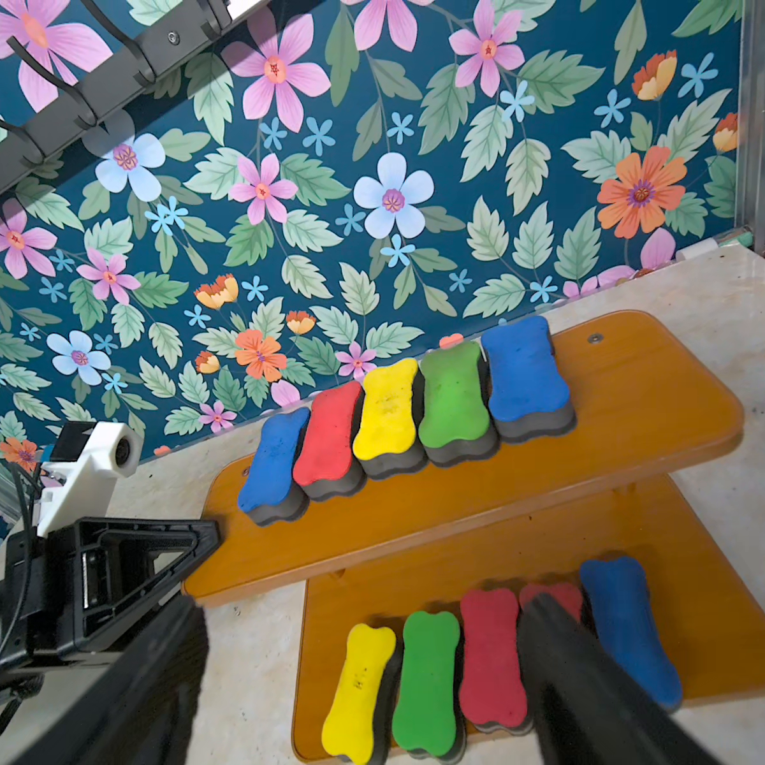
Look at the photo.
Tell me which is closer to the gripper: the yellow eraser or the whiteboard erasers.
the whiteboard erasers

